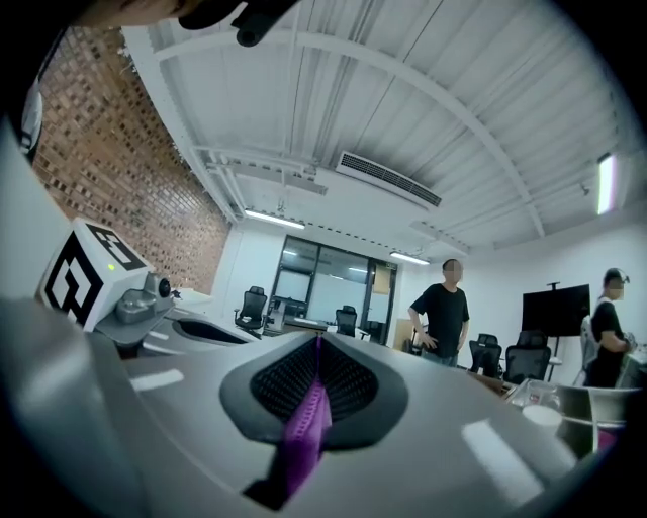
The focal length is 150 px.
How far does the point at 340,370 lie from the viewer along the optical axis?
0.253 feet

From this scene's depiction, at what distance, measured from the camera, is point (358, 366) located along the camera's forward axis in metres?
0.065

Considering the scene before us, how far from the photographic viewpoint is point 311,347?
3.69 inches

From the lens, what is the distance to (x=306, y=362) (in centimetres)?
8.5

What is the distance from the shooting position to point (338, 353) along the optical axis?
82 mm

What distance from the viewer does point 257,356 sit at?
6.0 centimetres

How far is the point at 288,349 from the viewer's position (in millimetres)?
74

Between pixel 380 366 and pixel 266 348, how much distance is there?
0.195ft

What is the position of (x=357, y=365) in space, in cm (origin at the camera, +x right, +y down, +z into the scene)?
(1.7, 6.4, 6.5)

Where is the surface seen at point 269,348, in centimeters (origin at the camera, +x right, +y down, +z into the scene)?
(-2.9, 5.7, 7.0)

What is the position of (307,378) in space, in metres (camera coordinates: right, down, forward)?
(-0.011, 0.095, 0.085)

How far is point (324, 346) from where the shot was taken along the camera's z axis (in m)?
0.097

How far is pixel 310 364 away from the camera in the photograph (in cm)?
9.0
